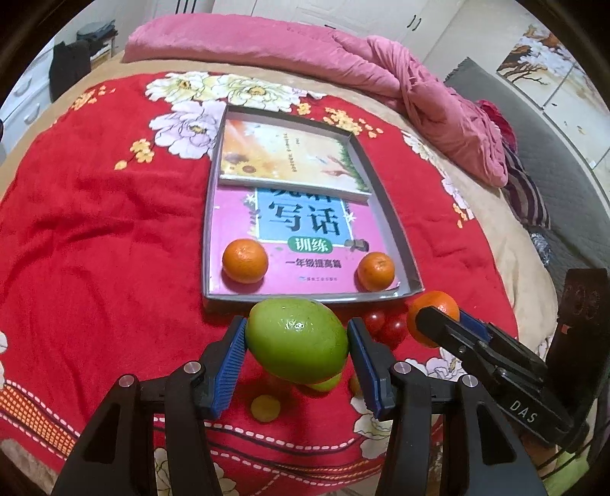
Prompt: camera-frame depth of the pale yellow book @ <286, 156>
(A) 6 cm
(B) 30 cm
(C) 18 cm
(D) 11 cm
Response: B

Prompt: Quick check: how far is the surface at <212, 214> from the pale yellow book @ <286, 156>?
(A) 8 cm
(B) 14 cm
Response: B

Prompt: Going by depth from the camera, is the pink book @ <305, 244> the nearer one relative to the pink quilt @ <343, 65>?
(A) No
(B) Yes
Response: B

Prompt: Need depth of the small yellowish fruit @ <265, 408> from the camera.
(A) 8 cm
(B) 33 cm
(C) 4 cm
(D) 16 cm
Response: D

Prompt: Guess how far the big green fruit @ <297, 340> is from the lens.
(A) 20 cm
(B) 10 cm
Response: B

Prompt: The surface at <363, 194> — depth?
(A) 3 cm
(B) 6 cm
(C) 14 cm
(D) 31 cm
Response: D

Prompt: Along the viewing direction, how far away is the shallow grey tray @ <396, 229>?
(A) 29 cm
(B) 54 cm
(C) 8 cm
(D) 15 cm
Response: A

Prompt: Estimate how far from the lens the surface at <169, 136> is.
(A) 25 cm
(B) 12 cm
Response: A

